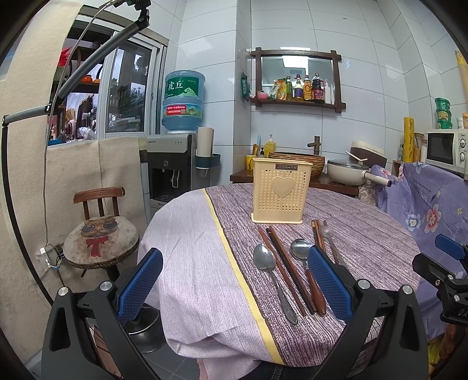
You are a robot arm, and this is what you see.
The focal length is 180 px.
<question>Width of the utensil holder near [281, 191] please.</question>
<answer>5.2 in</answer>
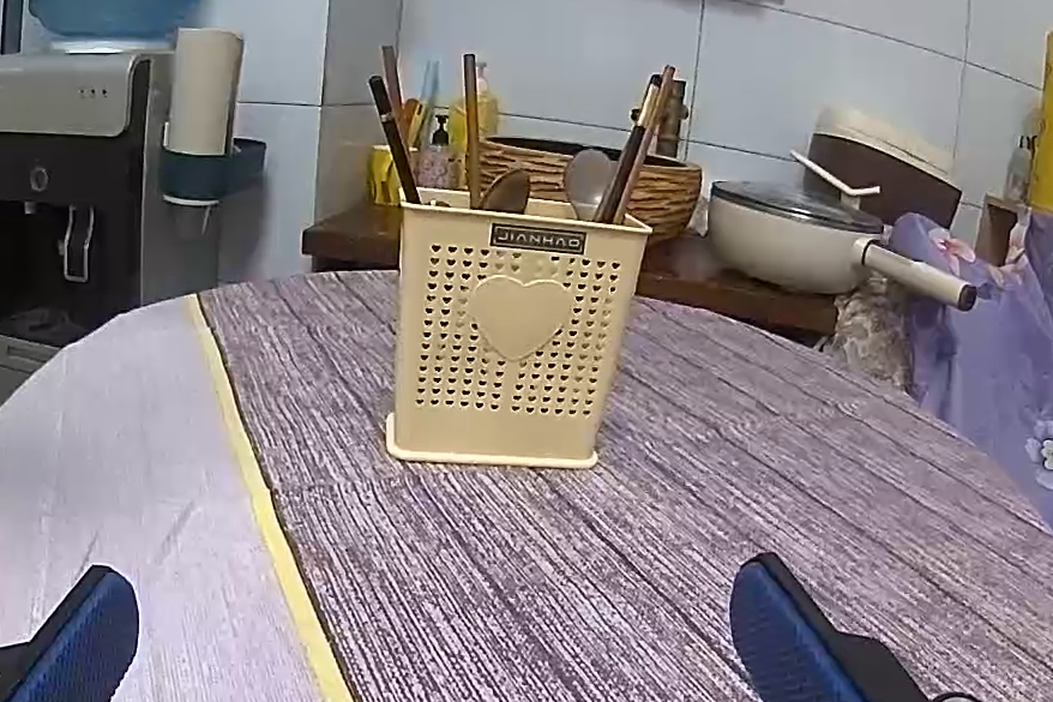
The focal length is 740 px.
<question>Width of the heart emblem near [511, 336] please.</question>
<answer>2.0 in</answer>
